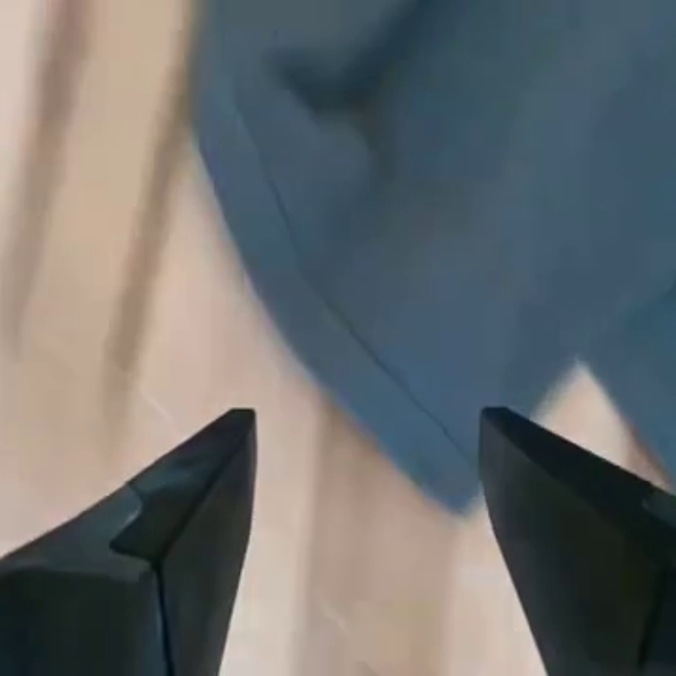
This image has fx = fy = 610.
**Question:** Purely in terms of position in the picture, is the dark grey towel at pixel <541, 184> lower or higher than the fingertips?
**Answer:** Higher.

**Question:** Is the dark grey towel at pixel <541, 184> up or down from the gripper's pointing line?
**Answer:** Up.

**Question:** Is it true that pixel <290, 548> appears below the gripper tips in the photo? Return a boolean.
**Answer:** True.

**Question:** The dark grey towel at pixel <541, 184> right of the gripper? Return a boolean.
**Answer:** True

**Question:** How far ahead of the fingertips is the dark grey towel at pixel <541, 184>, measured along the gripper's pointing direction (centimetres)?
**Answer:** About 9.0 centimetres.

